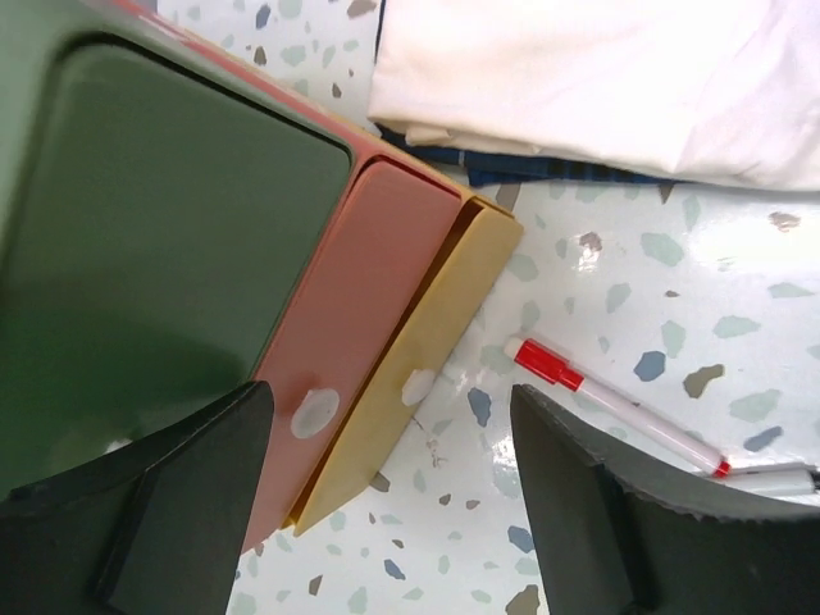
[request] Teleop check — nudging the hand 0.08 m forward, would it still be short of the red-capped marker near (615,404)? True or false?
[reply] False.
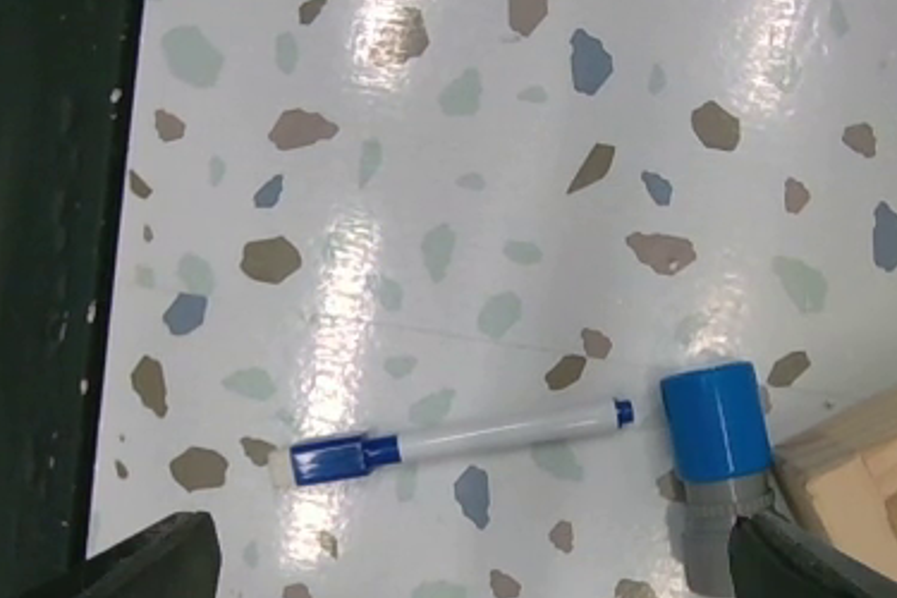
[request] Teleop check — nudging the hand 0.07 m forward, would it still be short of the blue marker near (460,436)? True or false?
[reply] True.
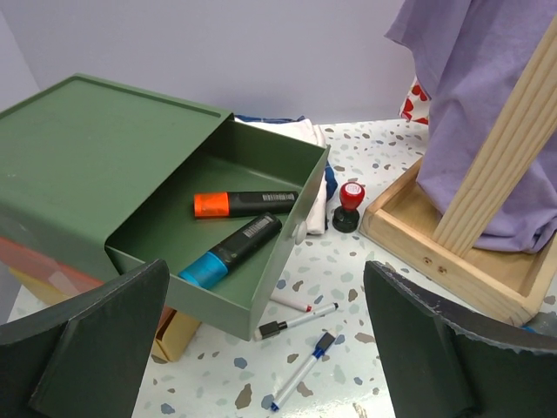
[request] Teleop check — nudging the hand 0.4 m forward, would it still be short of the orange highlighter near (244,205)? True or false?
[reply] False.
